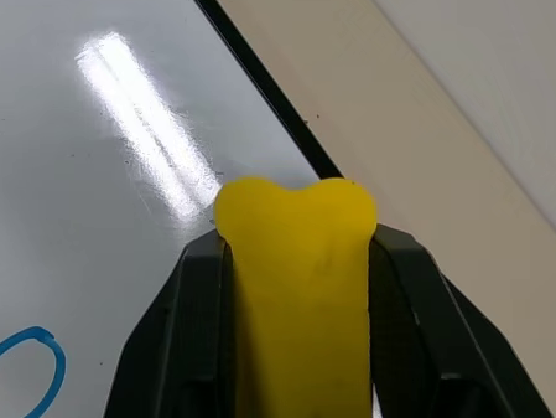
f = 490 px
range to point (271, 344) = 82 mm
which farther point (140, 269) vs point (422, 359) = point (140, 269)
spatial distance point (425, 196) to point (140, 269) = 72 mm
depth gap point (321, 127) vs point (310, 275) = 41 mm
